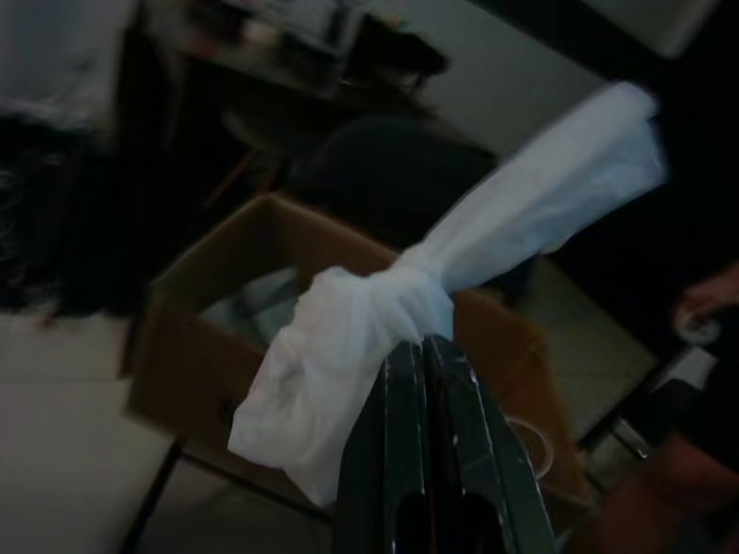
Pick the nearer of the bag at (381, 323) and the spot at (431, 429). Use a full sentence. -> Of the bag at (381, 323) and the spot at (431, 429), the camera is closer to the spot at (431, 429).
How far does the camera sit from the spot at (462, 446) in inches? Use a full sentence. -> Relative to the camera, the spot at (462, 446) sits at a depth of 2.8in.
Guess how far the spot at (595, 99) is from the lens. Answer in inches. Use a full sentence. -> Along the camera's viewing axis, the spot at (595, 99) is 4.8in out.
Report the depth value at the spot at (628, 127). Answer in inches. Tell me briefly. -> The spot at (628, 127) is at a depth of 4.5in.
